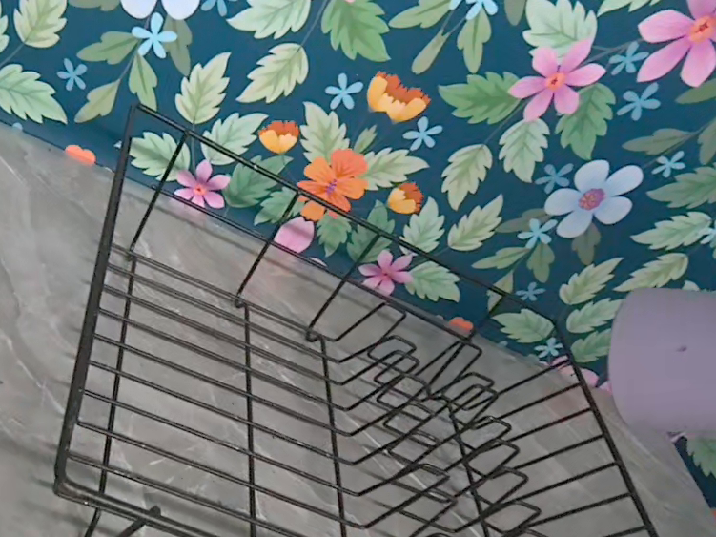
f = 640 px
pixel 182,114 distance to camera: 62.6 cm
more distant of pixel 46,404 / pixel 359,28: pixel 359,28
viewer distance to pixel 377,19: 62.3 cm
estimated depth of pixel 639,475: 86.7 cm
